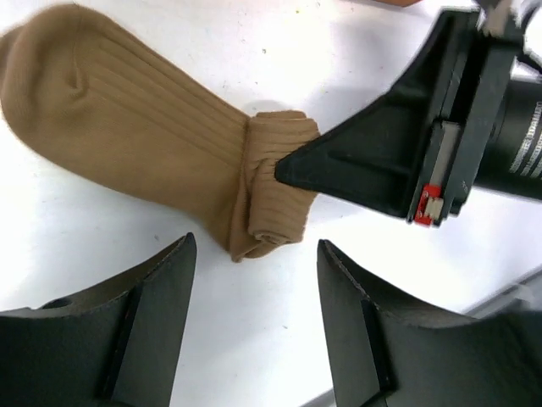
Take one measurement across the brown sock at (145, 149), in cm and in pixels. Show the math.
Actual size ≈ 7.5 cm
Endpoints: (124, 192), (183, 72)
Size in the image = sqrt((183 - 124)^2 + (192 - 72)^2) = 134 px
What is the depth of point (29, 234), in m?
0.161
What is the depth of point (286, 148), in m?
0.202
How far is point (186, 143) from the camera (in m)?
0.197
